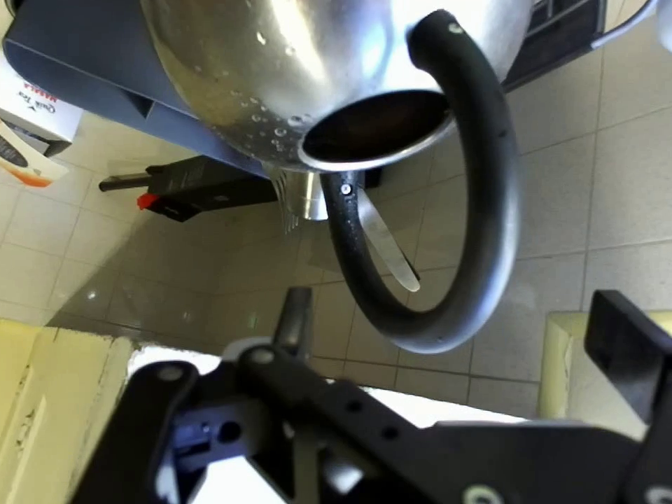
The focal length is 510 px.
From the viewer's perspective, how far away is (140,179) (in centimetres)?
102.6

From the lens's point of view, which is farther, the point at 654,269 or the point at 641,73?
the point at 641,73

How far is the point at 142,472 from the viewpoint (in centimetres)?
8.2

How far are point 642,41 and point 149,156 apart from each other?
2.737 feet

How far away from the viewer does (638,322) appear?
131 mm

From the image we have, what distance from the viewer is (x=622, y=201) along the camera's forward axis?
1.307 feet

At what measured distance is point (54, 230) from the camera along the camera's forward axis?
3.531 feet

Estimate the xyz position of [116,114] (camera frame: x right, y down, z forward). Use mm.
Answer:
(-185, -116, 440)

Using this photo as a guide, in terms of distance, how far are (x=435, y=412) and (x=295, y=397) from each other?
24.3 centimetres

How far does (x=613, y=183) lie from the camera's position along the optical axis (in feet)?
1.347

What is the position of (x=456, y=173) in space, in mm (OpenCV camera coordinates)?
(139, -90, 585)

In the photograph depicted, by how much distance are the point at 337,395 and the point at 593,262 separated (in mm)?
372

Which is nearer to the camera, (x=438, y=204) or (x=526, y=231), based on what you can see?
(x=526, y=231)

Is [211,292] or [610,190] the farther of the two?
[211,292]

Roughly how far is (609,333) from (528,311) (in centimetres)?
31.5

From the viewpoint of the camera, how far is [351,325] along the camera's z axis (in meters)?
0.677

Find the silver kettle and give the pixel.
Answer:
[334,63]

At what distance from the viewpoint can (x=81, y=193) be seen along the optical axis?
1.109m
